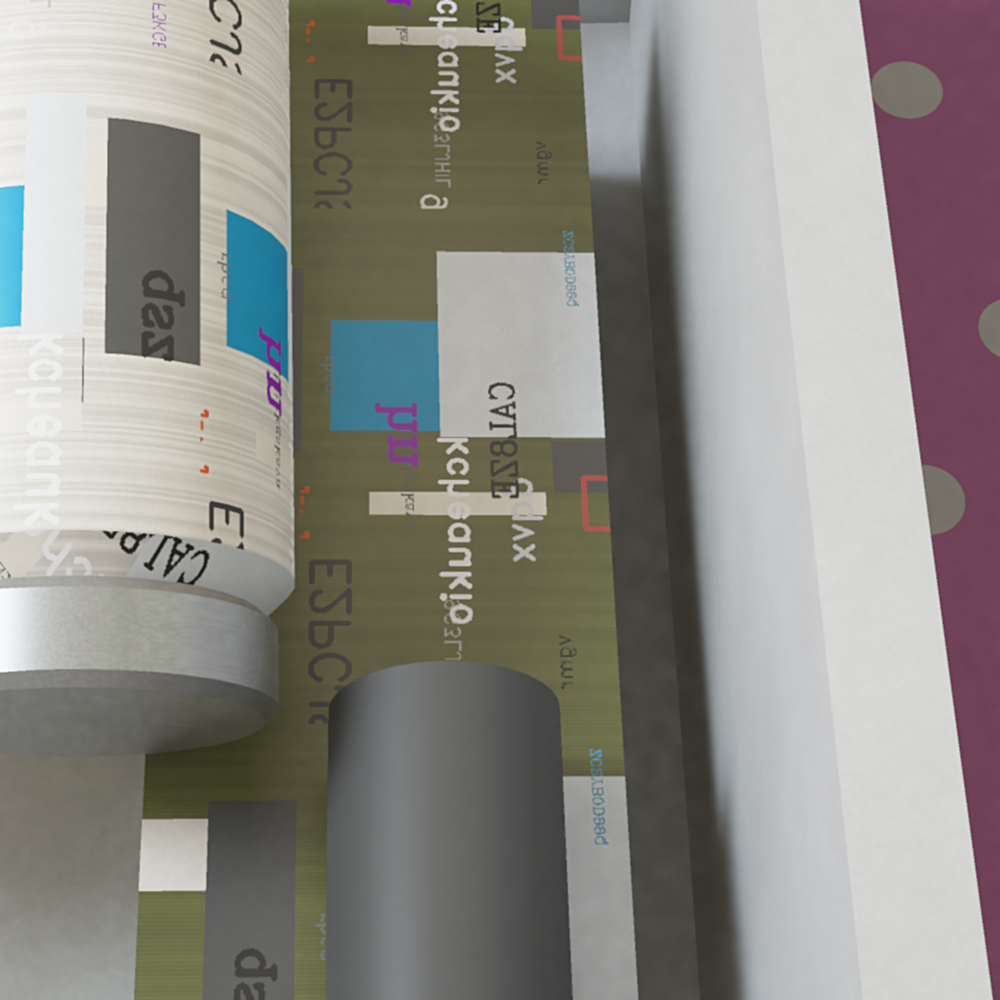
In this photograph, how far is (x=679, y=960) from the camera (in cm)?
40.7

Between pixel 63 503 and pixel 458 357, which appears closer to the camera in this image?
pixel 63 503

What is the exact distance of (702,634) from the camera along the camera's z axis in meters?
0.38

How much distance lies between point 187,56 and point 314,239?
2.85 inches

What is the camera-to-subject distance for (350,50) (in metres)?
0.41

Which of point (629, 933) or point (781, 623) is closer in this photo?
point (781, 623)

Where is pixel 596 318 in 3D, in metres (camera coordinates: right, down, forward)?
(0.016, -0.031, 0.389)

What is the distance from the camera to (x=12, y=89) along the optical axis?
12.45 inches

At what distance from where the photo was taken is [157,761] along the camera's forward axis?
346mm

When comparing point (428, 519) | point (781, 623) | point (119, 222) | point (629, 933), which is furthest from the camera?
point (428, 519)

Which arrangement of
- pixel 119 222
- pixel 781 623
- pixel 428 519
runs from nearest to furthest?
1. pixel 781 623
2. pixel 119 222
3. pixel 428 519

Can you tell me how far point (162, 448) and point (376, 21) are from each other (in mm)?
139

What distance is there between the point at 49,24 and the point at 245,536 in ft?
0.25

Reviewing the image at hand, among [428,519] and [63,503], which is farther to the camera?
[428,519]

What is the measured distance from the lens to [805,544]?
26.5 centimetres

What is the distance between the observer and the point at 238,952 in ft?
1.09

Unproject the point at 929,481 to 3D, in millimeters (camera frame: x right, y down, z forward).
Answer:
(86, -4, 456)

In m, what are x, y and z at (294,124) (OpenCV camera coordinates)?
(-0.036, -0.066, 0.404)

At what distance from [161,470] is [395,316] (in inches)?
3.56

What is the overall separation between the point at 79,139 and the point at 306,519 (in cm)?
7.9

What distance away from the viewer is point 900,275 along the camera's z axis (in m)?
0.48

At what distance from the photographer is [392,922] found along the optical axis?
0.30 metres

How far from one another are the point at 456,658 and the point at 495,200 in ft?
0.29
